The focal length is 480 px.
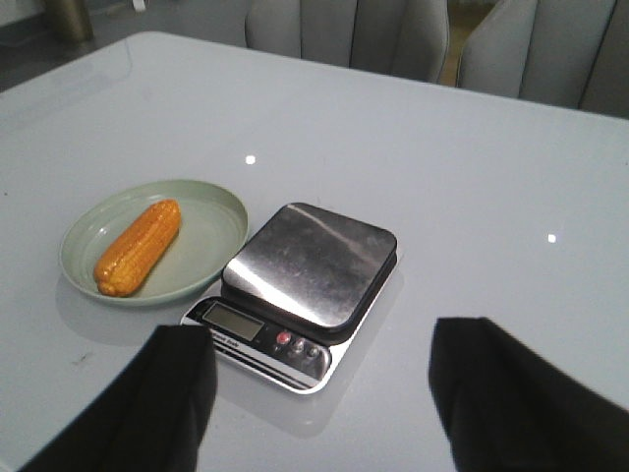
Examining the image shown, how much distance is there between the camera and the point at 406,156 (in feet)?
2.234

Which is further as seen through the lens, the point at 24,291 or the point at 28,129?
the point at 28,129

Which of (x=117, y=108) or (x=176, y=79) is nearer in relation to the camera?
(x=117, y=108)

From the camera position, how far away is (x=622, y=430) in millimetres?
72

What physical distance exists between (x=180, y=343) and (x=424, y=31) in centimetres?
104.0

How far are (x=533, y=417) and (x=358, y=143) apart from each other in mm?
650

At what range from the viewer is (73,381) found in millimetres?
419

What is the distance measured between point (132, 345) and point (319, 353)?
17.6cm

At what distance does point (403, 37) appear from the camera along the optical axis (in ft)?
3.507

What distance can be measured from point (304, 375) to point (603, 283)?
31.8 centimetres

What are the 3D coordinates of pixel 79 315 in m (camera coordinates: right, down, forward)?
(-0.227, 0.088, 0.476)

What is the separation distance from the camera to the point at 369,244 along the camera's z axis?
0.482 meters

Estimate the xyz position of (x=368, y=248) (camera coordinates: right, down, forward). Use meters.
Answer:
(0.056, 0.023, 0.477)

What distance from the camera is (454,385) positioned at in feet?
0.321

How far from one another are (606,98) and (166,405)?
1.107 meters

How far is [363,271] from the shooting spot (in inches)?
17.81

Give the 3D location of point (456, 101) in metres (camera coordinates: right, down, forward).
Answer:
(0.239, -0.203, 0.803)

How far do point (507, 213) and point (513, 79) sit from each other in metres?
0.554

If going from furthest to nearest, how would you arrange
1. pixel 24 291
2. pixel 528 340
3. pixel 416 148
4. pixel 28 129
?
pixel 28 129 > pixel 416 148 > pixel 24 291 > pixel 528 340

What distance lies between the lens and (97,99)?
0.851 meters

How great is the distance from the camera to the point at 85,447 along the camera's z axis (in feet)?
0.237

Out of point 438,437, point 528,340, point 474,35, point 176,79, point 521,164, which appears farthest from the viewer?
point 474,35
